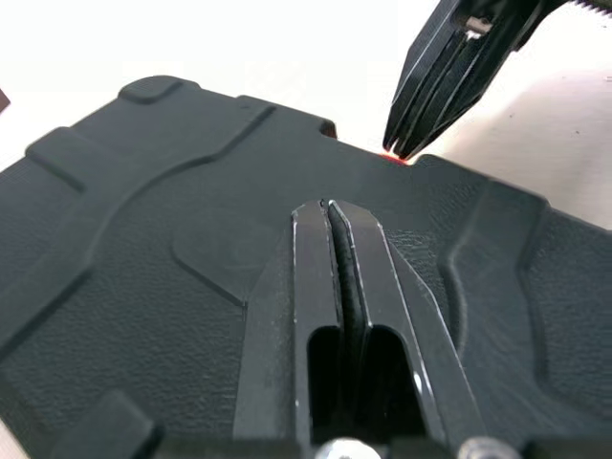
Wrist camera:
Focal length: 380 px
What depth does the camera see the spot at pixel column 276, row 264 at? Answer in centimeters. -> I'd estimate 6.9 centimeters.
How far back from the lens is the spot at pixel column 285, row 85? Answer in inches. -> 9.7 inches.
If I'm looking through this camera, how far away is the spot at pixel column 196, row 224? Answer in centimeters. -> The depth is 12.2 centimeters.
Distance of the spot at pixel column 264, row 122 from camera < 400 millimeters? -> Yep
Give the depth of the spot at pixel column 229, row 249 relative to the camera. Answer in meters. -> About 0.114 meters from the camera.
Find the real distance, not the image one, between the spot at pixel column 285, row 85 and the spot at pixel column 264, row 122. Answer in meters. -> Looks like 0.100 meters.
